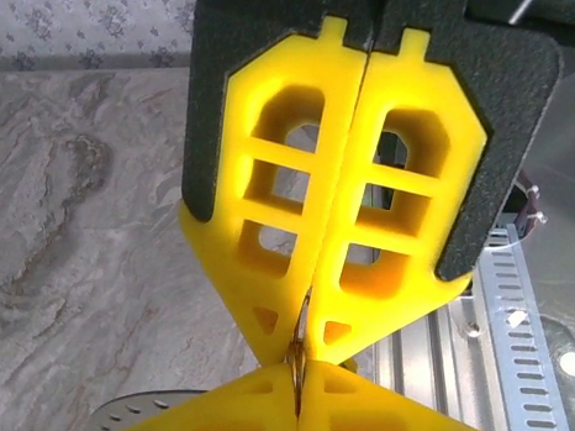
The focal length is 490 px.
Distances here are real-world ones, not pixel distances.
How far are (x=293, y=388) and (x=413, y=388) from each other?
1.000 feet

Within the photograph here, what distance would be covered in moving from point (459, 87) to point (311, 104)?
0.023 meters

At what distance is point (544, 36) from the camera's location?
0.213ft

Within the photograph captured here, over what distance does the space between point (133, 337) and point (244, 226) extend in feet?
1.142

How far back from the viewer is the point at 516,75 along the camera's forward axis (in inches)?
2.63

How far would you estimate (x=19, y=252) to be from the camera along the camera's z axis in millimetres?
466

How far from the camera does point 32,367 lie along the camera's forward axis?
0.388m

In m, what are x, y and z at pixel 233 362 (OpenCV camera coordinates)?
(-0.042, 0.114, 0.377)

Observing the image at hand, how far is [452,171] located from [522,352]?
0.346 m

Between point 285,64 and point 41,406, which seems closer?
point 285,64

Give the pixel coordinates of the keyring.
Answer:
[300, 340]

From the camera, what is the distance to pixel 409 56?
0.068 m

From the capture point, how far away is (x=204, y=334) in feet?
1.295

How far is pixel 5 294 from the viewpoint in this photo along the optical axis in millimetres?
436

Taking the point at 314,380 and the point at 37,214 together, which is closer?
the point at 314,380

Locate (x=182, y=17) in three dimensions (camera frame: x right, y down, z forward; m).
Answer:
(-0.150, -0.281, 0.684)

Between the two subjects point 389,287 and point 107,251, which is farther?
point 107,251

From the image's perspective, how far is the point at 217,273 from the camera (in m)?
0.088
